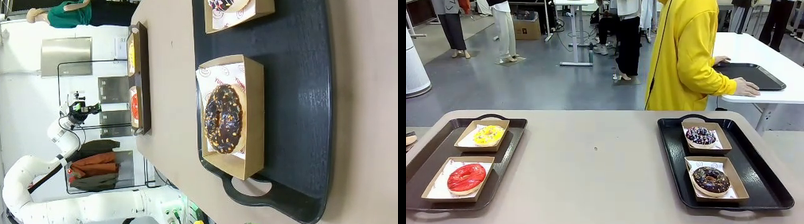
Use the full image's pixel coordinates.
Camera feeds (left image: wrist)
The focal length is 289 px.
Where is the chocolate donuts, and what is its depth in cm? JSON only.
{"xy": [222, 119], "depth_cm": 37.3}
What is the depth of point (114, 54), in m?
4.41
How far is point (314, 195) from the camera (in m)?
0.26
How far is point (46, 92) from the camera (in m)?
4.28
